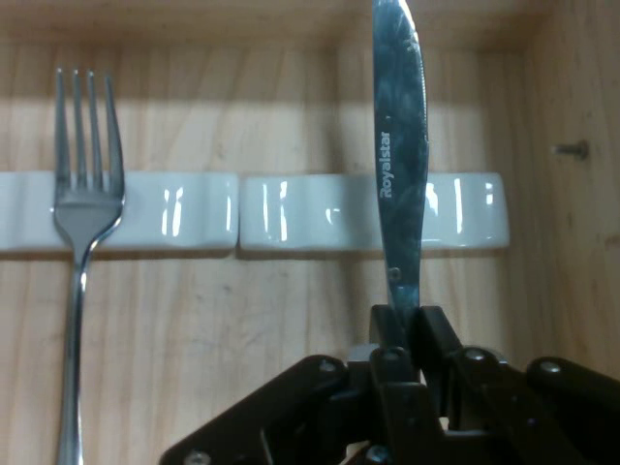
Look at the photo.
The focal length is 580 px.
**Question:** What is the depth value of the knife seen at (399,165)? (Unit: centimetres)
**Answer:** Roughly 18.3 centimetres from the viewpoint.

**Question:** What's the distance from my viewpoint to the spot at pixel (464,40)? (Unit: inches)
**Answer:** Around 10.8 inches.

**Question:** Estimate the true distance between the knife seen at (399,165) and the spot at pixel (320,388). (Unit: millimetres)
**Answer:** They're about 83 millimetres apart.

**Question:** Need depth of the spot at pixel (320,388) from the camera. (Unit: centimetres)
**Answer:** It's about 12.5 centimetres away.

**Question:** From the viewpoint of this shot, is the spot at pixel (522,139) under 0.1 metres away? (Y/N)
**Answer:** N

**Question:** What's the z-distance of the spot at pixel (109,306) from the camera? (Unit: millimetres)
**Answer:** Roughly 242 millimetres.

